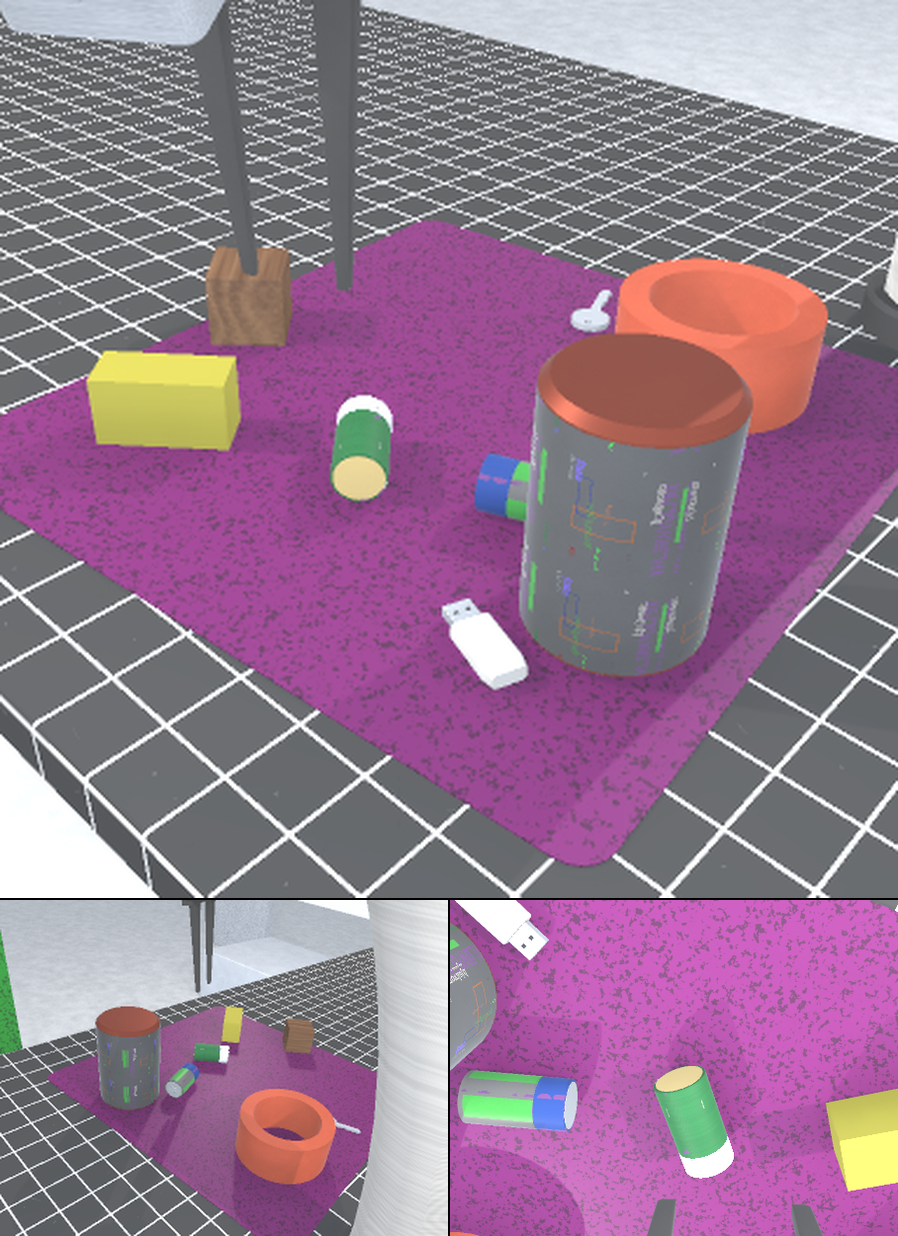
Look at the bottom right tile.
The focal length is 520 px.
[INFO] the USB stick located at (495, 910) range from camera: 8.9 in
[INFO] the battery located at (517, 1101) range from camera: 9.7 in
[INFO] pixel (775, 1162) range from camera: 11.0 in
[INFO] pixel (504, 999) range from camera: 9.9 in
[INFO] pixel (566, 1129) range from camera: 10.0 in
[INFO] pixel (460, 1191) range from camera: 12.0 in
